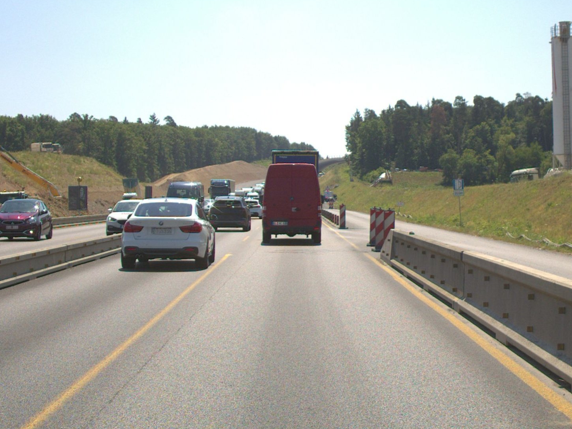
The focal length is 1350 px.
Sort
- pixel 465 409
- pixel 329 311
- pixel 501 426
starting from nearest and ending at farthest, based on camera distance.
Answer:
1. pixel 501 426
2. pixel 465 409
3. pixel 329 311

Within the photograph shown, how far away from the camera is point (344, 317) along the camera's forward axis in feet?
55.9

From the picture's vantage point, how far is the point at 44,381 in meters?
11.2

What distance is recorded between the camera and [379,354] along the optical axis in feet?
42.9

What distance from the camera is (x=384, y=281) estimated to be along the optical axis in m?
24.4

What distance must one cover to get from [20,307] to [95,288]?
3.81 meters

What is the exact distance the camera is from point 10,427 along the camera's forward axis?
899 centimetres

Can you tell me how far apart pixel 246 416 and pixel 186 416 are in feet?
1.36

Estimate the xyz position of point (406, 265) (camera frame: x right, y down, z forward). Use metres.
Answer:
(2.63, 1.10, 29.46)

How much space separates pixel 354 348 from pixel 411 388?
8.59ft

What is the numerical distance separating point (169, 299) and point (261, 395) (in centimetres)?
959

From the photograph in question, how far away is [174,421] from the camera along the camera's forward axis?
9269mm

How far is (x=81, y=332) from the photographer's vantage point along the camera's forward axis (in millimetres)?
15245

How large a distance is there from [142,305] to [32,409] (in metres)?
9.18

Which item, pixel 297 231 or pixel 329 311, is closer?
pixel 329 311

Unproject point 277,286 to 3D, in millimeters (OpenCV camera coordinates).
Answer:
(-146, 1202, 22691)

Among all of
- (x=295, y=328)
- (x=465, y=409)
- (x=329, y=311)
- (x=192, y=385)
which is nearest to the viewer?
(x=465, y=409)

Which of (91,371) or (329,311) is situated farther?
(329,311)

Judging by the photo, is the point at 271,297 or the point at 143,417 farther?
the point at 271,297

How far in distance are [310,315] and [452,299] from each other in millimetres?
3365

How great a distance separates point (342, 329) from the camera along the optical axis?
15.5 meters

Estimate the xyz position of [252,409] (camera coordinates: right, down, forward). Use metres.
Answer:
(-0.24, 1.39, 9.71)

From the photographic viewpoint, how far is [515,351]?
13.4 m
